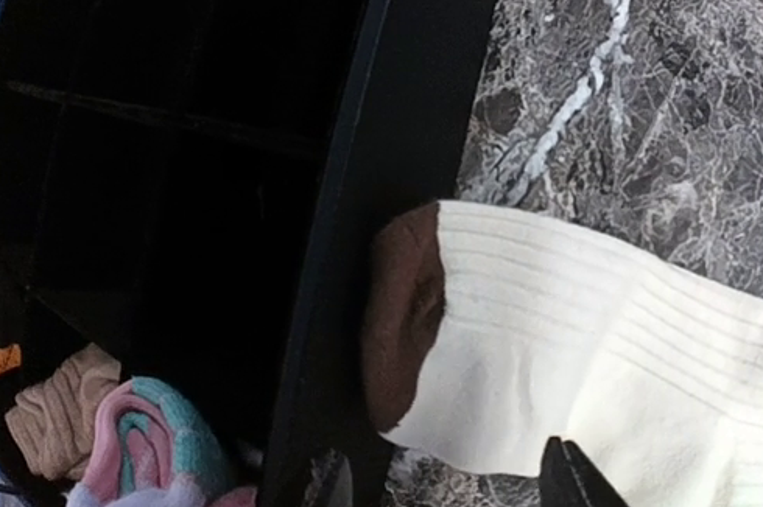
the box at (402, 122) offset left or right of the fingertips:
Left by 1.1 centimeters.
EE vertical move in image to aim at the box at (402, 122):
Up.
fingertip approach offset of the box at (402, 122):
6.9 centimeters.
